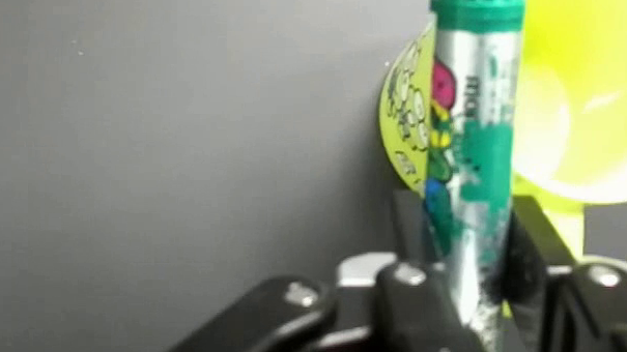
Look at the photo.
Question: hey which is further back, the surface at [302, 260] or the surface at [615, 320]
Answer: Probably the surface at [302, 260].

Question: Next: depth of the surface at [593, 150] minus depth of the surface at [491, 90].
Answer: The surface at [593, 150] is farther by 13.3 cm.

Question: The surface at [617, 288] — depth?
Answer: 12.4 cm or so.

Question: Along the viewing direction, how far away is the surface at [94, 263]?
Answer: About 28.6 cm from the camera.

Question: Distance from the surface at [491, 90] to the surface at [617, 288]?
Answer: Approximately 4.4 cm.

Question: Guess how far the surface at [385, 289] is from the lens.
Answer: 12.5 cm.

